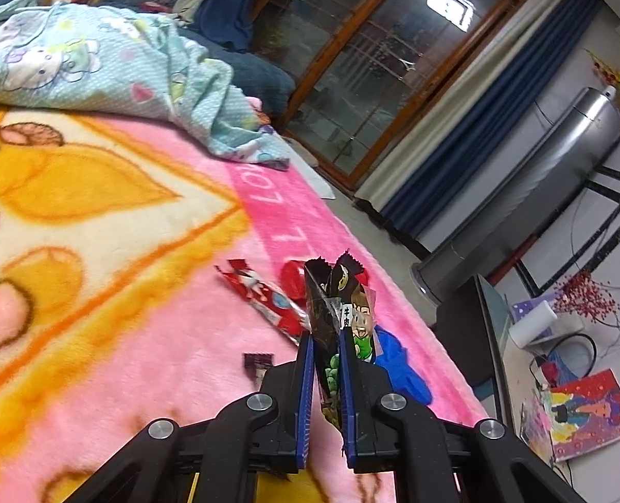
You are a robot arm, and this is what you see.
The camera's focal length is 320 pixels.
Q: Work out how far the blanket @ [65, 248] is from the camera's viewpoint.
A. 9.5 centimetres
B. 28.6 centimetres
C. 16.4 centimetres
D. 5.4 centimetres
A: C. 16.4 centimetres
Q: Tell me how far into the scene the green snack wrapper @ [340, 320] sits, measured from the camera.
A. 19.1 centimetres
B. 11.6 centimetres
A: B. 11.6 centimetres
Q: Checking: how far is pixel [283, 389] from my camera right now?
A. 8.4 centimetres
B. 16.9 centimetres
C. 33.9 centimetres
A: A. 8.4 centimetres
Q: which is nearer, pixel [206, 118] or pixel [160, 215]
A. pixel [160, 215]
B. pixel [206, 118]
A: A. pixel [160, 215]
